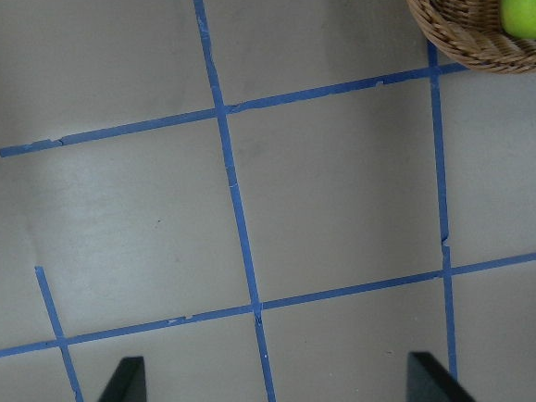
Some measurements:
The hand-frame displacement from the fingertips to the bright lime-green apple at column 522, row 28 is 253 millimeters to the right, 206 millimeters up and 260 millimeters forward.
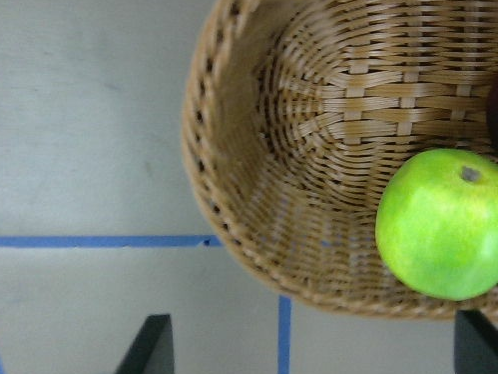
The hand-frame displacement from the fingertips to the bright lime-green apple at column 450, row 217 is 79 millimeters to the right, 18 millimeters up and 85 millimeters forward.
